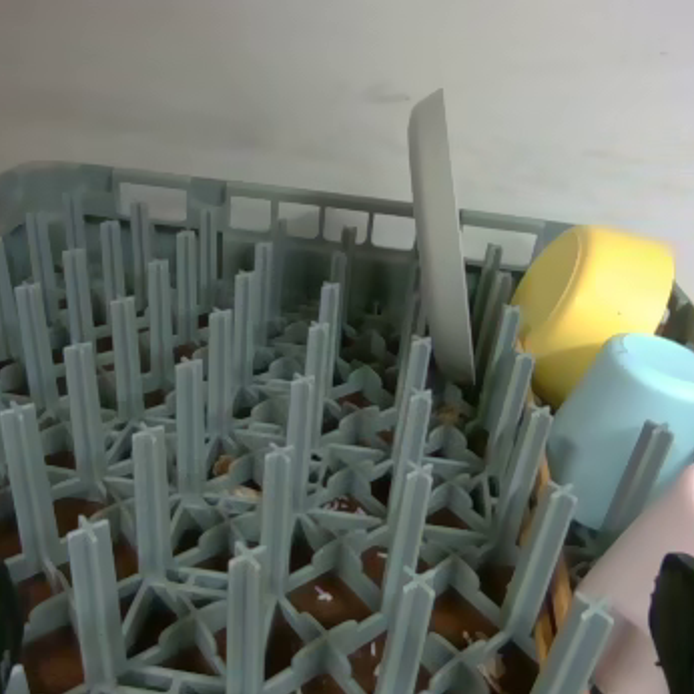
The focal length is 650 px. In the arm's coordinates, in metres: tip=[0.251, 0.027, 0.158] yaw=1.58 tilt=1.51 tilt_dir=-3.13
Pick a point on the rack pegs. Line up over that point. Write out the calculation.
Rack pegs: pixel (199, 462)
Going straight down, the gripper lands: below the picture
Offset right in the picture ≈ -0.057 m
Offset up in the picture ≈ 0.190 m
Picture right, in the arm's axes = (cos(yaw), sin(yaw)) = (cos(1.58), sin(1.58)) = (-0.009, 1.000)
Picture up, in the arm's axes = (-sin(yaw), cos(yaw)) = (-1.000, -0.009)
Move = offset right × picture right + offset up × picture up = -0.057 × (-0.009, 1.000) + 0.190 × (-1.000, -0.009) = (-0.189, -0.059) m
Target = tip + move = (0.251, 0.027) + (-0.189, -0.059) = (0.062, -0.032) m
Length of the move = √((-0.189)² + (-0.059)²) = 0.198 m
Lined up before the move (within 0.02 m)? 0.198 ≥ 0.02, so no
